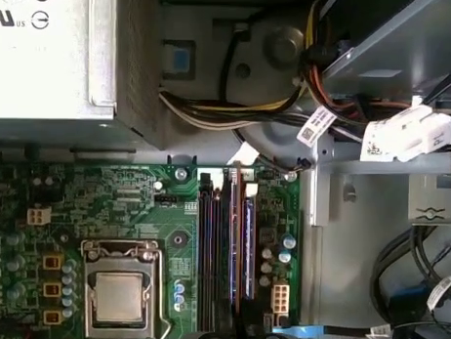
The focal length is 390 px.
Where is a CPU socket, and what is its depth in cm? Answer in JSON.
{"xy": [123, 269], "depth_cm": 25.2}
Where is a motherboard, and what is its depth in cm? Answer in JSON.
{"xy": [66, 262], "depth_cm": 24.8}
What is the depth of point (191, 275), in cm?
25.8
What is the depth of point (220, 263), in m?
0.251
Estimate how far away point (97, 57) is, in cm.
10.9
